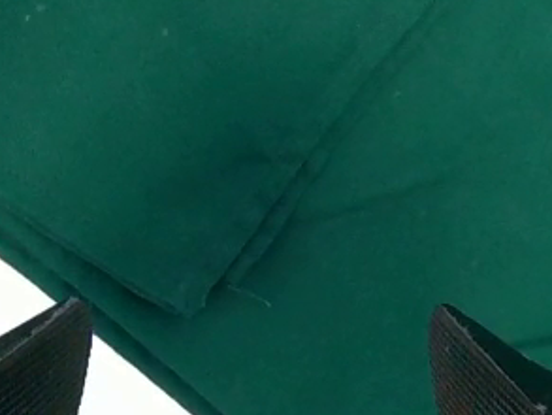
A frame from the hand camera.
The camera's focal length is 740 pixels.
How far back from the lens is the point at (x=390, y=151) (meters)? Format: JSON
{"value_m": 0.239}
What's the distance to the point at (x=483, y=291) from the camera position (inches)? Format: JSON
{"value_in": 9.9}
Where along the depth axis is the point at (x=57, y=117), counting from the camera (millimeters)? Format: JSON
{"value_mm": 219}
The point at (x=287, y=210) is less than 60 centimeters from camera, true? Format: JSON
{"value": true}
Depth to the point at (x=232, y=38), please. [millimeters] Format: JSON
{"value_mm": 225}
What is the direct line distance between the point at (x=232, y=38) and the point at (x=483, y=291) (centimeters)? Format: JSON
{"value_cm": 11.9}
